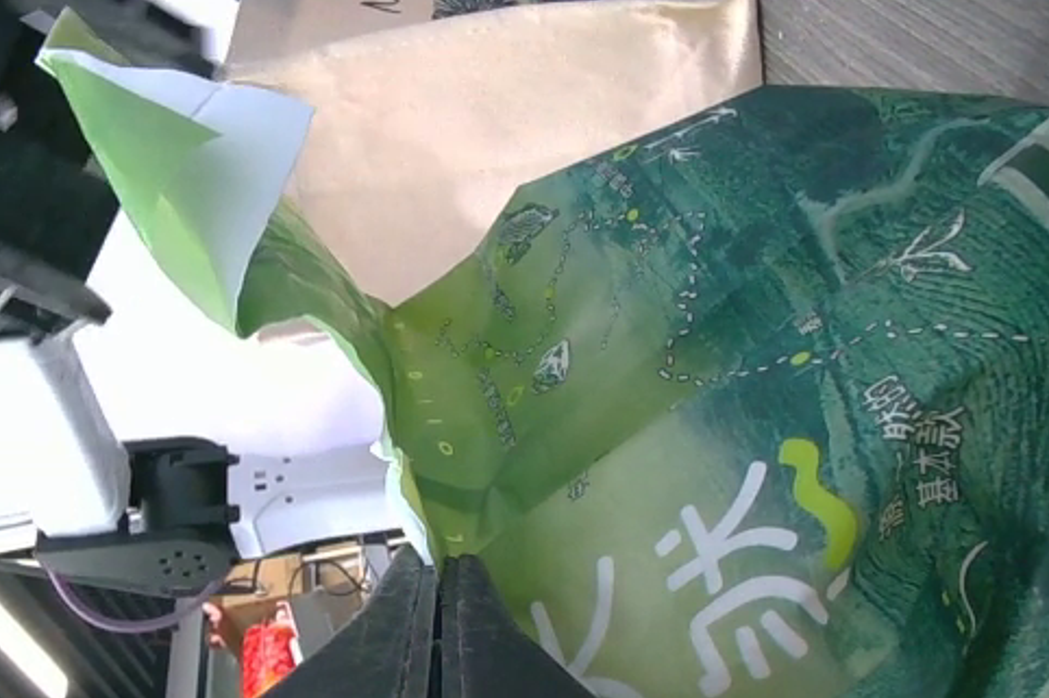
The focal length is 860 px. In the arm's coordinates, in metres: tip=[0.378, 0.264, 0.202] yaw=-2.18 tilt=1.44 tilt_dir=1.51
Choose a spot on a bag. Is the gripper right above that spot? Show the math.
Bag: pixel (773, 399)
Where the gripper would land: (528, 543)
Offset right in the picture ≈ -0.017 m, after correcting for the viewing angle (in raw pixels, the point is right of the landing spot)
Offset up in the picture ≈ 0.010 m
Picture right, in the arm's axes = (cos(yaw), sin(yaw)) = (cos(-2.18), sin(-2.18)) = (-0.572, -0.820)
Picture up, in the arm's axes = (-sin(yaw), cos(yaw)) = (0.820, -0.572)
Move = offset right × picture right + offset up × picture up = -0.017 × (-0.572, -0.820) + 0.010 × (0.820, -0.572) = (0.018, 0.008) m
Target = tip + move = (0.378, 0.264) + (0.018, 0.008) = (0.396, 0.272) m
Distance to move = √(0.018² + 0.008²) = 0.01970 m
Lined up (within 0.02 m)? 0.01970 < 0.02, so yes
